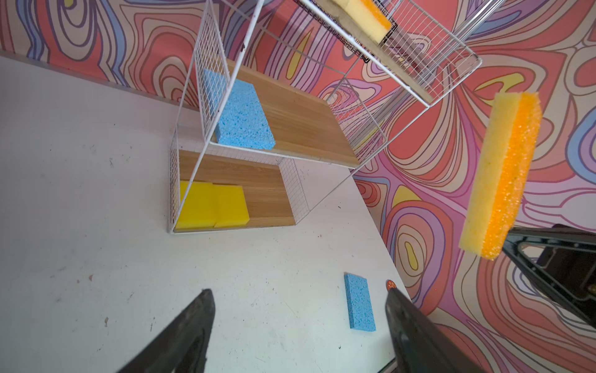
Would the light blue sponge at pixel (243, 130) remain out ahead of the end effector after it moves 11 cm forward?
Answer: yes
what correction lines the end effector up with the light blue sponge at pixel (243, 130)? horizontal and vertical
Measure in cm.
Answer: left: 6.8 and up: 2.6
